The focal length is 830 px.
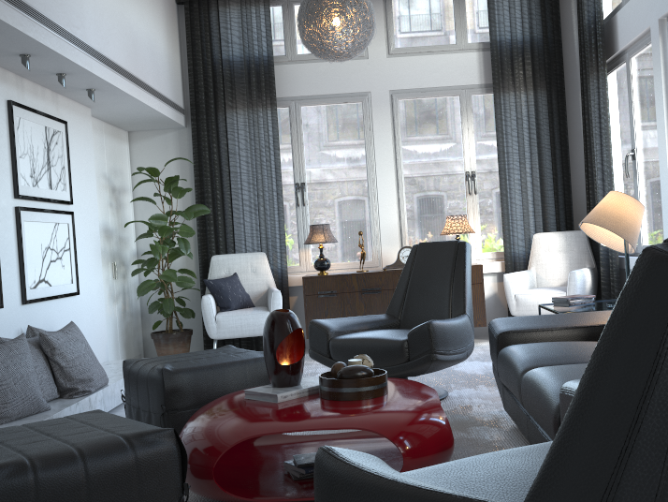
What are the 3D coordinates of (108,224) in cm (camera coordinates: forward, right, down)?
(636, -169, -20)

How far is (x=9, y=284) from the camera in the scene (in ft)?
14.5

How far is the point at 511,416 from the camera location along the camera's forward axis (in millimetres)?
3456

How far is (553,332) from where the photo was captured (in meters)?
3.65

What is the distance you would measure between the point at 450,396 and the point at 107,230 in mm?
3172

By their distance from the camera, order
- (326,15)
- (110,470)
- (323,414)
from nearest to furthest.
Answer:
(110,470) → (323,414) → (326,15)

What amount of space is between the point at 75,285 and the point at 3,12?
6.70 feet

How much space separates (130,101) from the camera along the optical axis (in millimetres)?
5652

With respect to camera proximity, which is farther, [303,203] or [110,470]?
[303,203]

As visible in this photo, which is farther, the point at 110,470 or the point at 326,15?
the point at 326,15

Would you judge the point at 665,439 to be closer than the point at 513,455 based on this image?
Yes

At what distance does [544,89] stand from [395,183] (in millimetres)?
1437

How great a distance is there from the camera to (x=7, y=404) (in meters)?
3.77

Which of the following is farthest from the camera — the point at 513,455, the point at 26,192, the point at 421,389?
the point at 26,192

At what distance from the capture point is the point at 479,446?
10.6 ft

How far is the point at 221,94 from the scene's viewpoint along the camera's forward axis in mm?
6810

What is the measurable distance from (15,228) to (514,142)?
12.8ft

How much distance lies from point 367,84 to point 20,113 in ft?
10.0

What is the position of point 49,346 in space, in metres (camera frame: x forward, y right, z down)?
(4.31, -1.44, 0.48)

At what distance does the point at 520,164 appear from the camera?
6656 millimetres

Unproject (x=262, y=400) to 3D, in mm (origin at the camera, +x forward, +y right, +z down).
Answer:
(2959, -252, 528)

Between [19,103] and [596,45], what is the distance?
3.98m

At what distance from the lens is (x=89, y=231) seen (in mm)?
5629
